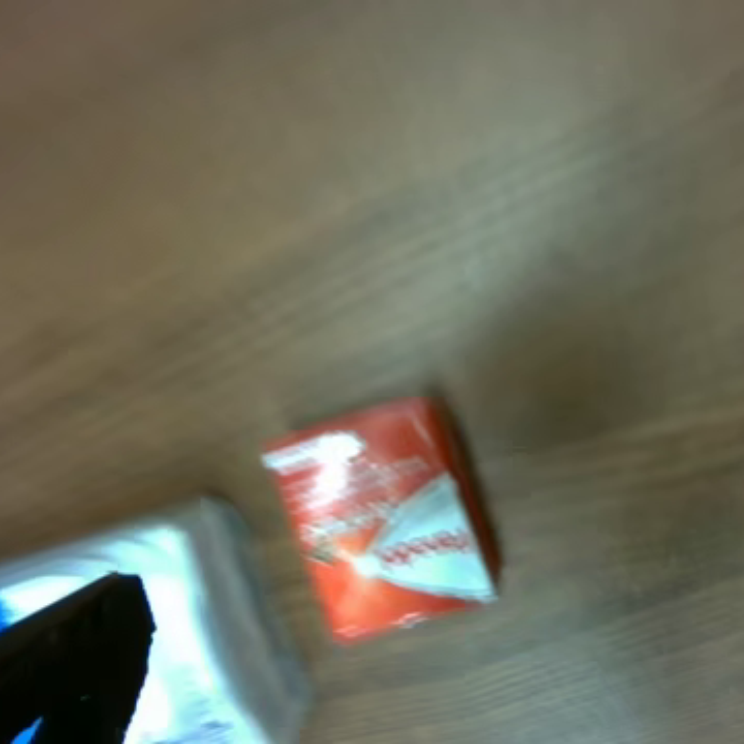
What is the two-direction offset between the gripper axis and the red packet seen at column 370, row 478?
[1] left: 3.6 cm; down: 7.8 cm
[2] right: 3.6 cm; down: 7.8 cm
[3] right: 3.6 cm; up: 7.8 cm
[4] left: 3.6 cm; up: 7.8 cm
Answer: 1
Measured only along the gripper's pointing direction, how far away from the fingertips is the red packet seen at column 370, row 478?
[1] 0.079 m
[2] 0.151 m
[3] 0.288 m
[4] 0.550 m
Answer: 2
